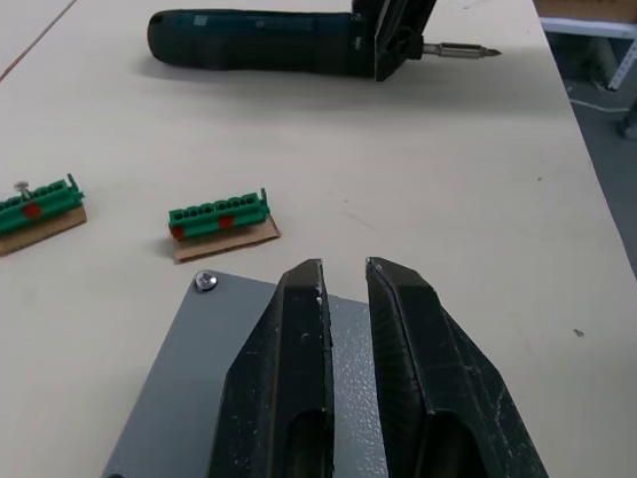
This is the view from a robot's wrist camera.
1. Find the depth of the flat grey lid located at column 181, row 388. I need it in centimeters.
12.5
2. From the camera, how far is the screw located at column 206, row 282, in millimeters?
145
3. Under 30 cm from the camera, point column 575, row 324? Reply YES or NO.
YES.
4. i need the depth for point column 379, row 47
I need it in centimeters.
28.0
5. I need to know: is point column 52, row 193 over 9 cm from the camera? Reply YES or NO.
YES.
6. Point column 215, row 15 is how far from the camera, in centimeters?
28.9
